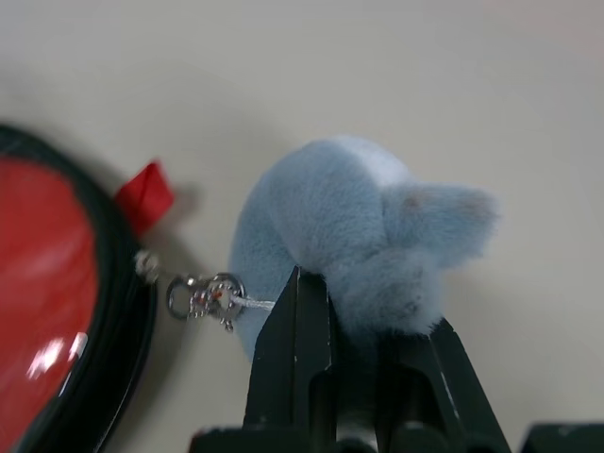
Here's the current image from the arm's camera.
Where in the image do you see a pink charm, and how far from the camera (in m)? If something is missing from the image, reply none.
none
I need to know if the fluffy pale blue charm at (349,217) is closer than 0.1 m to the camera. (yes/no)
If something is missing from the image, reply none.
yes
